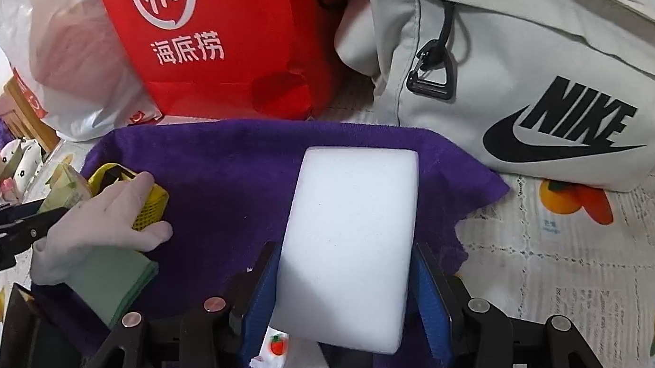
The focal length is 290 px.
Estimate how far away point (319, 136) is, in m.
0.212
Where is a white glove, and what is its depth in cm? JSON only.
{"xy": [100, 220], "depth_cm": 14.0}
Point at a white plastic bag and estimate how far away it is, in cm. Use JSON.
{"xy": [103, 99], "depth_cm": 25.6}
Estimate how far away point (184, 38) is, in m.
0.203
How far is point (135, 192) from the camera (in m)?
0.167
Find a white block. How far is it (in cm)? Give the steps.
Pixel: (347, 240)
Edges: (284, 235), (410, 254)
Size in pixels = √((410 - 284)² + (254 - 235)²) = 127 px
True size ≈ 4.9 cm
Distance from the camera = focal length · true size / size in pixels = 290 · 4.9 / 127 = 11.2 cm
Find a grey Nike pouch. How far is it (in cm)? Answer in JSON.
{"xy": [508, 48], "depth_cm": 14.3}
